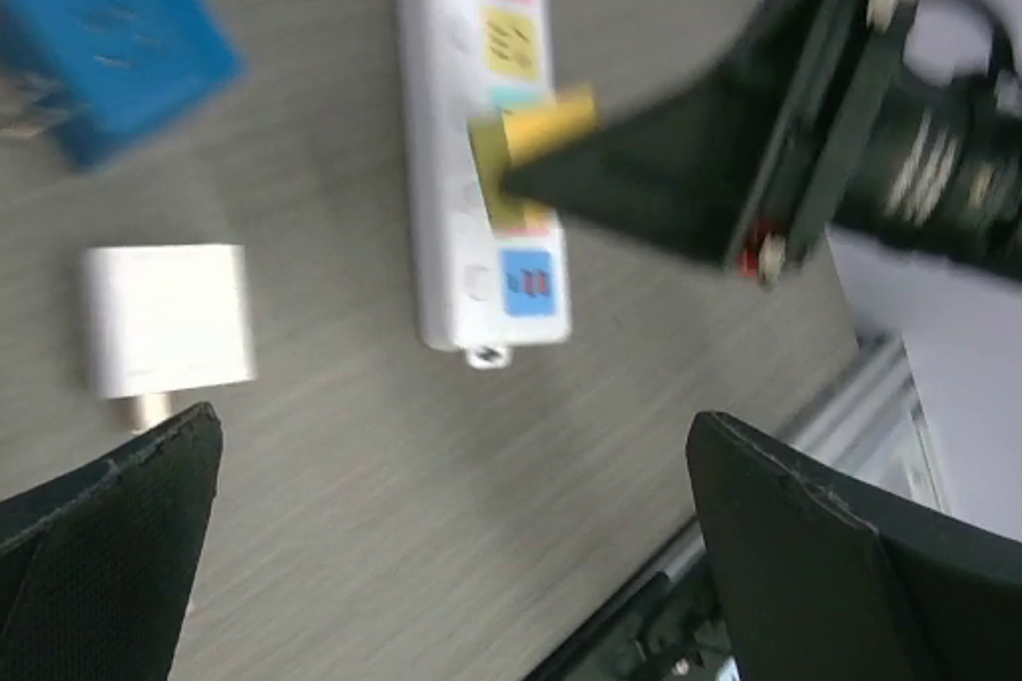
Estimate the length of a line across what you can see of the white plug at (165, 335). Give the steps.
True size: about 5.7 cm
Edge pixels: (92, 343), (249, 328)
Apparent size = sqrt((249 - 92)^2 + (343 - 328)^2) = 158 px
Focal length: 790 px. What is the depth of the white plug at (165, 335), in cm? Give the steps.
Depth = focal length * true size / apparent size = 790 * 5.7 / 158 = 28.5 cm
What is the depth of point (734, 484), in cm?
12.6
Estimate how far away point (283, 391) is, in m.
0.35
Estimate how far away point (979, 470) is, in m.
0.71
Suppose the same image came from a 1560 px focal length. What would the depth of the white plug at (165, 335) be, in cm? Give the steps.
Depth = focal length * true size / apparent size = 1560 * 5.7 / 158 = 56.3 cm
